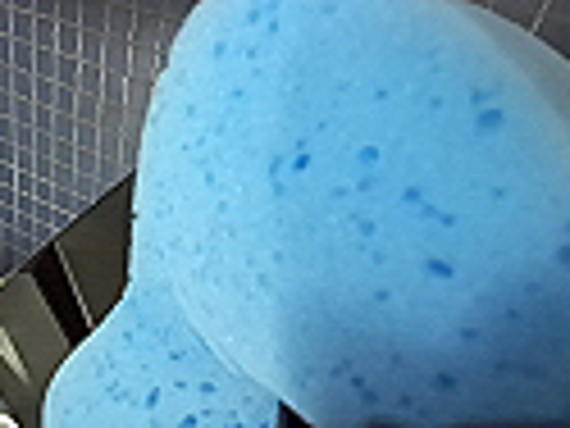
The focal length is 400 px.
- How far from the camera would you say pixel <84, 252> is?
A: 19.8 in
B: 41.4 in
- A
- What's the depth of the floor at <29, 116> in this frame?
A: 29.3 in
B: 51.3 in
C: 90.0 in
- A
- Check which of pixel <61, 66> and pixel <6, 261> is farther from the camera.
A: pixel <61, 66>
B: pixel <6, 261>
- B
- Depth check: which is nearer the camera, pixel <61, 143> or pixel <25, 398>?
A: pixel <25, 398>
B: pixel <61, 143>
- A
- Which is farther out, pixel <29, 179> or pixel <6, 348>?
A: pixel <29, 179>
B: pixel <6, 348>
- A
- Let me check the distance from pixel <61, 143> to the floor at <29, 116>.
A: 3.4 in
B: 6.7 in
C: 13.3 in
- A
